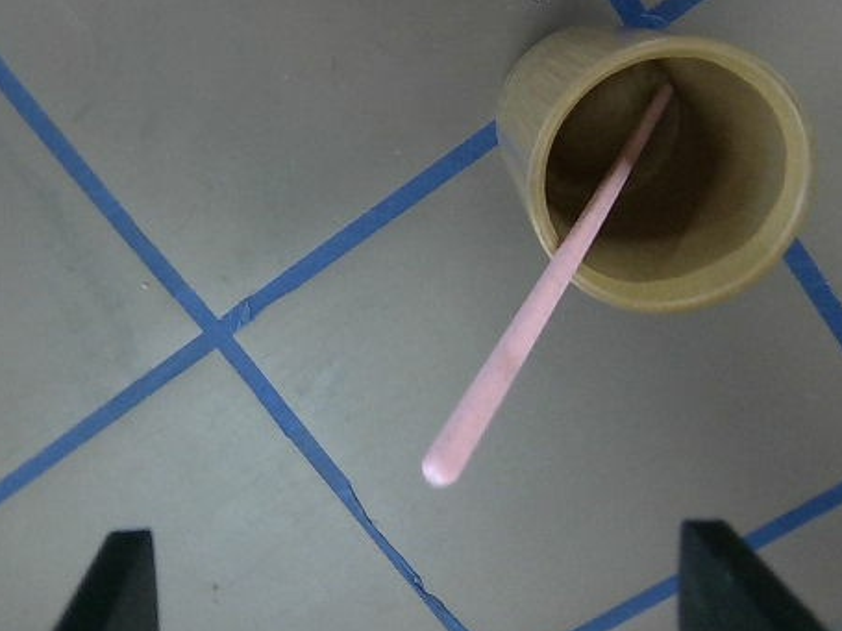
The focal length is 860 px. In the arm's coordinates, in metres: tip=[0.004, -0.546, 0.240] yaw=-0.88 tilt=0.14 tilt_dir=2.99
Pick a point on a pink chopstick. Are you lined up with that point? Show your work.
Pink chopstick: pixel (458, 441)
Where the gripper would land: (416, 463)
Offset right in the image ≈ 0.009 m
Offset up in the image ≈ 0.004 m
Image right, in the arm's axes = (cos(yaw), sin(yaw)) = (cos(-0.88), sin(-0.88)) = (0.637, -0.771)
Image up, in the arm's axes = (-sin(yaw), cos(yaw)) = (0.771, 0.637)
Move = offset right * image right + offset up * image up = 0.009 * (0.637, -0.771) + 0.004 * (0.771, 0.637) = (0.009, -0.004) m
Goal = tip + move = (0.004, -0.546) + (0.009, -0.004) = (0.013, -0.550) m
Distance to move = sqrt(0.009^2 + (-0.004)^2) = 0.010 m
Lined up (within 0.02 m)? 0.010 < 0.02, so yes
